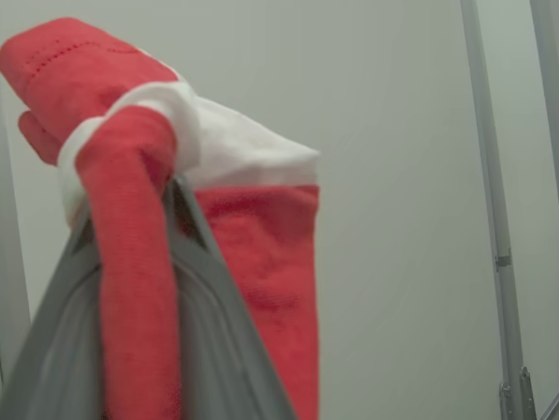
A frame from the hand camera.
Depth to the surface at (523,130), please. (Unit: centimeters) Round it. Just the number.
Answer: 123
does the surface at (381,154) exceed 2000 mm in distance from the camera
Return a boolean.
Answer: false
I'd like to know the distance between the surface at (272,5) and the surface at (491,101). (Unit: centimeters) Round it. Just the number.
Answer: 64
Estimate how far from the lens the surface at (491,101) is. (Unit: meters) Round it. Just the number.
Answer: 1.14
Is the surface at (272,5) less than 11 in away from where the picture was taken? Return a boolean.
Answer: false
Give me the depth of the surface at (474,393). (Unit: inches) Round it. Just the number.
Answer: 43
